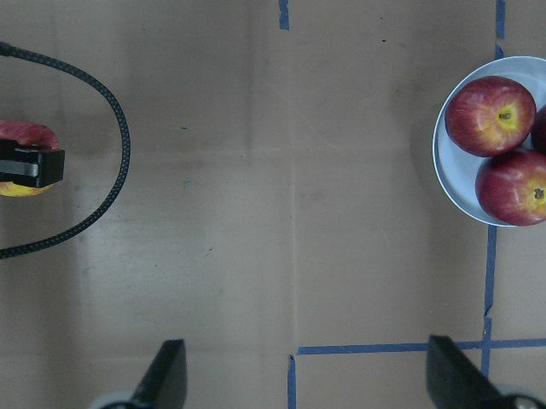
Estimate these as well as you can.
measured depth of pixel column 148, row 245:
0.46 meters
pixel column 142, row 37 depth estimate:
0.43 meters
Euclidean pixel column 148, row 245–pixel column 327, row 284:
0.21 meters
